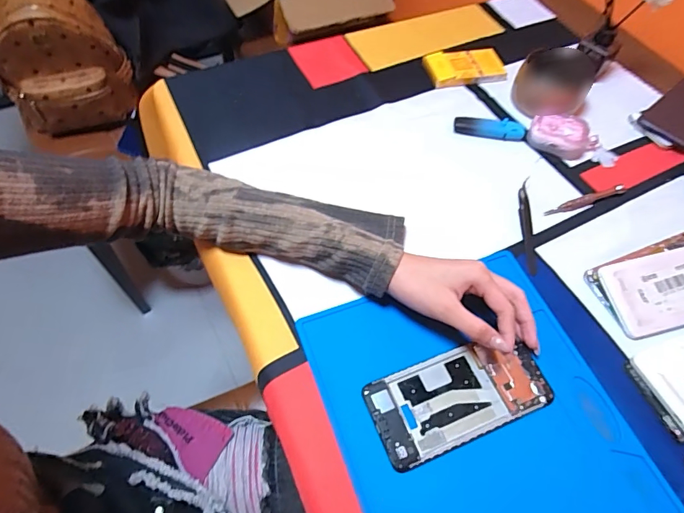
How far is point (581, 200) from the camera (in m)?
0.487
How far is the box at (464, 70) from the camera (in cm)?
60.4
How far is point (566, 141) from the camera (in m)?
0.516
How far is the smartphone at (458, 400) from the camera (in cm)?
36.6
